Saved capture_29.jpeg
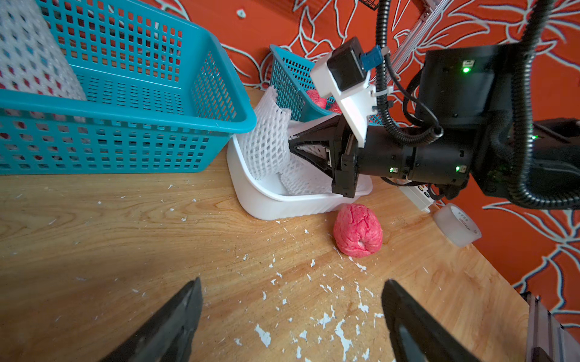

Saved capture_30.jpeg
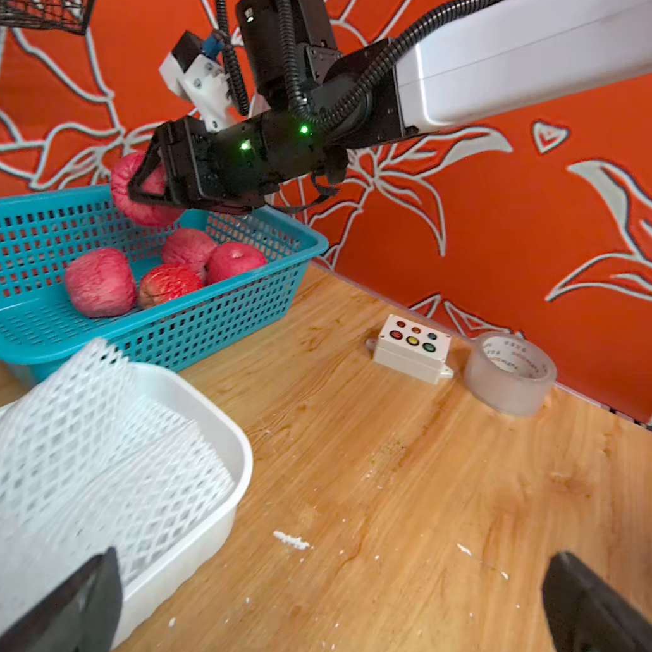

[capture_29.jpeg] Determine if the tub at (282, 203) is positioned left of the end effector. Yes.
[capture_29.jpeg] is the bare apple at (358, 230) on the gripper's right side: Yes.
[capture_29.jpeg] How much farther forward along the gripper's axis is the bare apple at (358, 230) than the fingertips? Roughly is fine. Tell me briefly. Looks like 15 centimeters.
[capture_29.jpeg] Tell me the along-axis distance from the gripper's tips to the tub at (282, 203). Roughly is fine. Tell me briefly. Something like 14 centimeters.
